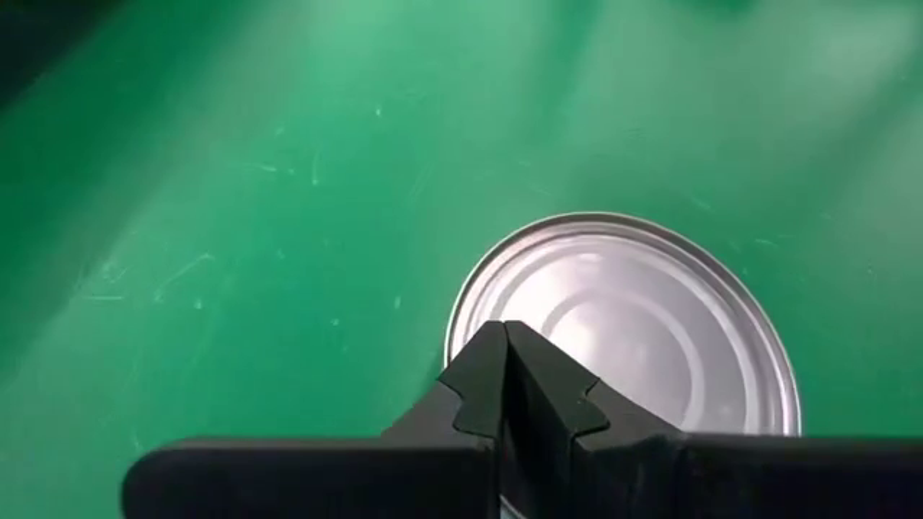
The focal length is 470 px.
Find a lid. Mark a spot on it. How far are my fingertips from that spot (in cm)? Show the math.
Where the fingertips would meet: pixel (508, 344), depth ~ 11.0 cm
Lid: pixel (600, 278), depth ~ 13.0 cm
Forward = object depth - fingertip depth = 13.0 - 11.0 = 2.0 cm
Right of the fingertips ~ 2.8 cm
Down from the fingertips ~ -1.5 cm
Distance = sqrt(forward**2 + right**2 + down**2) = sqrt(2.0**2 + 2.8**2 + (-1.5)**2) = 3.8 cm
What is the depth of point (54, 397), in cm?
11.9
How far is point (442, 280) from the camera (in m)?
0.14
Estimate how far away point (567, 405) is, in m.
0.07
